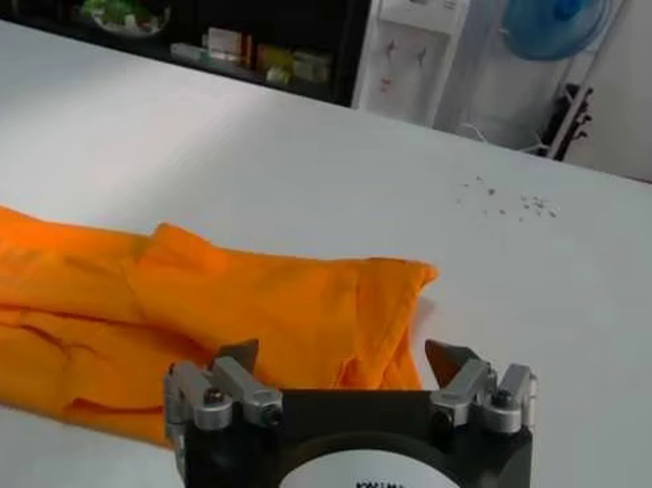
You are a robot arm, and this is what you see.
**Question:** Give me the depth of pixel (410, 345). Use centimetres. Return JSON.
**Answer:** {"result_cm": 30.5}

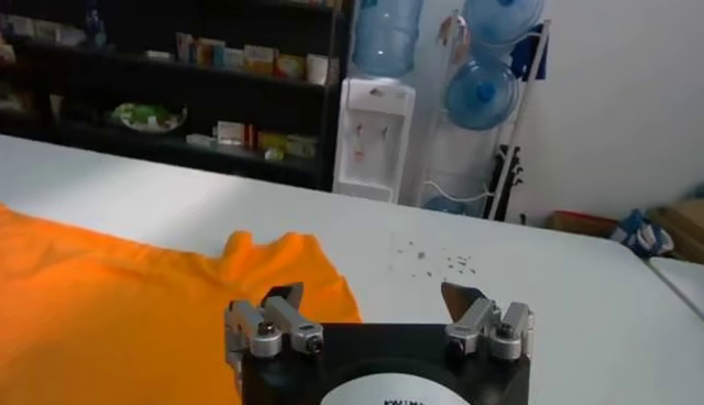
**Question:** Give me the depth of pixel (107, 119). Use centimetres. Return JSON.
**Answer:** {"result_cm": 185.7}

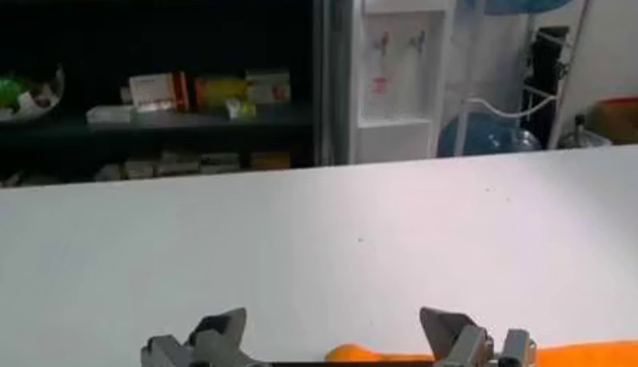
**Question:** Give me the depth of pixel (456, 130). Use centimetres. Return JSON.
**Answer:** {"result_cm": 169.2}

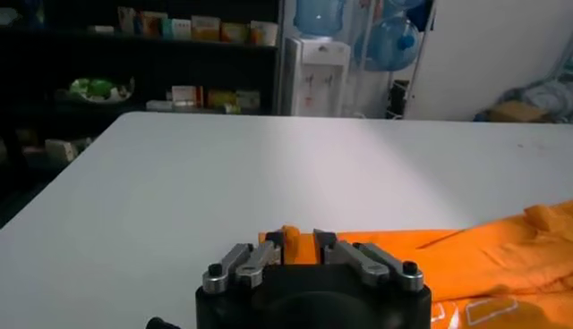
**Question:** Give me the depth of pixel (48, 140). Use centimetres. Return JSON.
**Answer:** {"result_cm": 167.8}

